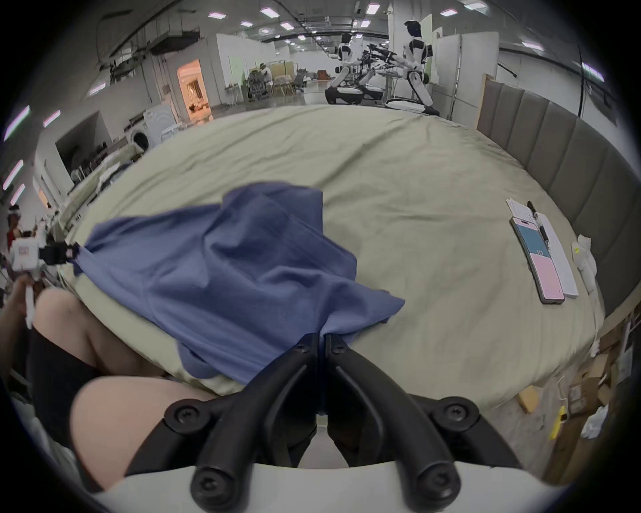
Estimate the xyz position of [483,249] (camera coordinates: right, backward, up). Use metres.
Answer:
(0.215, -0.190, 0.009)

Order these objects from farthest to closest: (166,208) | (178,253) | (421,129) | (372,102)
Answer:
(372,102)
(421,129)
(166,208)
(178,253)

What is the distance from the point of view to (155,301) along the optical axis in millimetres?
138

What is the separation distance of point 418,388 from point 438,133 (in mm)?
750

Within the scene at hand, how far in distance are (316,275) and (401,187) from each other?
0.216 meters

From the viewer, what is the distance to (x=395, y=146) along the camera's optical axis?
0.371 metres

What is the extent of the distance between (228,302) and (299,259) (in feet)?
0.221

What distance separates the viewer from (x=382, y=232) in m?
0.210

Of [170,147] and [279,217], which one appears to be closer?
[279,217]

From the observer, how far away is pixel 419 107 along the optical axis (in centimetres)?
166.6

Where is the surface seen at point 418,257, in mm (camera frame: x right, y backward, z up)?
(105, -188, -1)

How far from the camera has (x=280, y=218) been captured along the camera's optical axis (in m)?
0.165

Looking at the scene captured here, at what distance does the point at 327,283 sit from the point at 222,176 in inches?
12.27

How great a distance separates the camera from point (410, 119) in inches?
23.61

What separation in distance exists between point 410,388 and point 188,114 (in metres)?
9.036

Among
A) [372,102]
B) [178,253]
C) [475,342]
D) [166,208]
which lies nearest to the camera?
[475,342]

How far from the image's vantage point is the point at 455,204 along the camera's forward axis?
24.4 cm

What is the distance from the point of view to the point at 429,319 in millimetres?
146

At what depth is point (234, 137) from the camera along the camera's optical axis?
0.488 metres

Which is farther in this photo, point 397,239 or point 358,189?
point 358,189

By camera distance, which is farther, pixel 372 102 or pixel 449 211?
pixel 372 102

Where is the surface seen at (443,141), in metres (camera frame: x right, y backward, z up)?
(0.381, -0.437, 0.358)

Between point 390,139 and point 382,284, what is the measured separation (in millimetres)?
418
